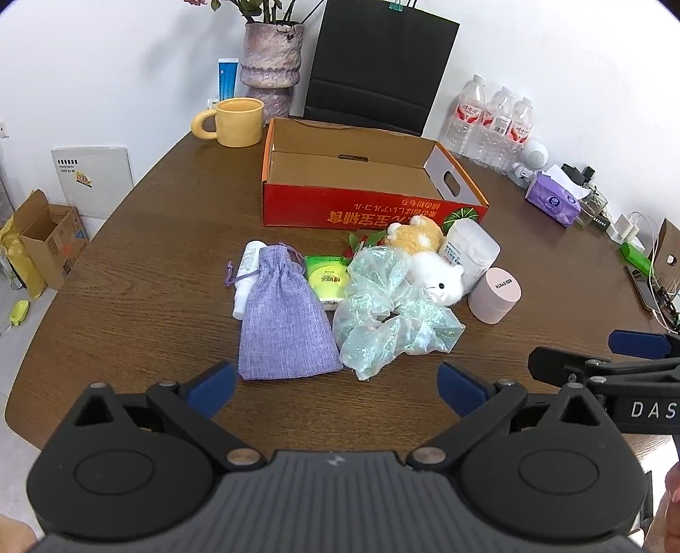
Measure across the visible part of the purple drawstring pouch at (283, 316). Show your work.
True size ≈ 13.6 cm
Edges: (275, 245), (291, 378)
Size in pixels = √((291 - 275)² + (378 - 245)²) = 134 px
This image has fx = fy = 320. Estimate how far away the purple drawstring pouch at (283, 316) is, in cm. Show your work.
Depth = focal length · true size / size in pixels = 320 · 13.6 / 134 = 32.5 cm
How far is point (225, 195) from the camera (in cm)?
45.0
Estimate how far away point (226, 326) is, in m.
0.313
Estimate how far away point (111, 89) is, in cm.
62.8
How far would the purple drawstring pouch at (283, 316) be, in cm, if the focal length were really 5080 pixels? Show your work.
Depth = focal length · true size / size in pixels = 5080 · 13.6 / 134 = 515.6 cm
